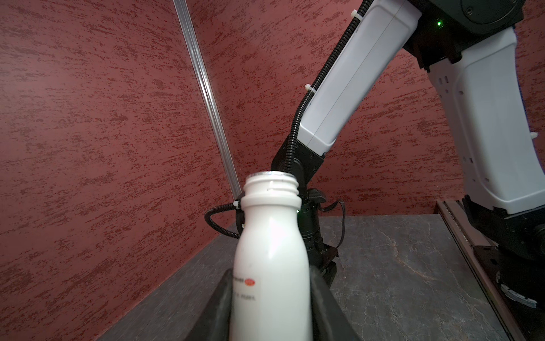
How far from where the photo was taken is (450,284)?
0.328 m

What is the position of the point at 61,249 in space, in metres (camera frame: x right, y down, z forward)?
(-0.459, 0.163, 0.420)

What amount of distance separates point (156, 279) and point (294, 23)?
85.7 centimetres

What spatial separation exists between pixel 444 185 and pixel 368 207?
212mm

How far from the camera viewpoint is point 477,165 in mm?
232

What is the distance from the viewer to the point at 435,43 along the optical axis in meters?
0.222

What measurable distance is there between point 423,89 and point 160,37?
0.857 m

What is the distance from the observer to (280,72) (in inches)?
26.65

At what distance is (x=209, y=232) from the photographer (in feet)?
2.510

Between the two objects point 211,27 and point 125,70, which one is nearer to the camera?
point 125,70

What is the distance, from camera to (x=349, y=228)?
22.15 inches

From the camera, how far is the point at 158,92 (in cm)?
65.3

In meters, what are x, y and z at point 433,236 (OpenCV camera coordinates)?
(0.377, 0.144, 0.441)

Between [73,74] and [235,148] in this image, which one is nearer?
[73,74]

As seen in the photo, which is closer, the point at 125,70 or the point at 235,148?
the point at 125,70

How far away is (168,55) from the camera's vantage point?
0.706m

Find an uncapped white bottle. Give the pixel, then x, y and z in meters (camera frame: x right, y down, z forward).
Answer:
[271, 236], at (0.000, 0.025, 0.078)

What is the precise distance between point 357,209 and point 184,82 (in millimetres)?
789
